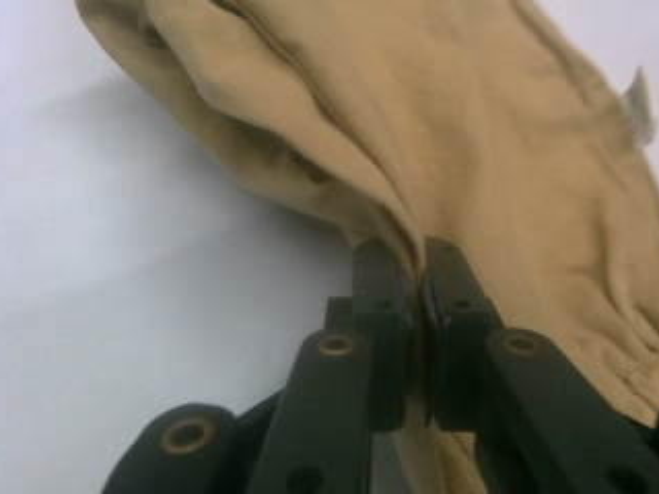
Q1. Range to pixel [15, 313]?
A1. Around 10.9cm.

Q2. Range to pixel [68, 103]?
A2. Around 13.2cm.

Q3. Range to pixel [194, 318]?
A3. Around 12.0cm.

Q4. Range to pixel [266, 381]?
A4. Around 11.9cm.

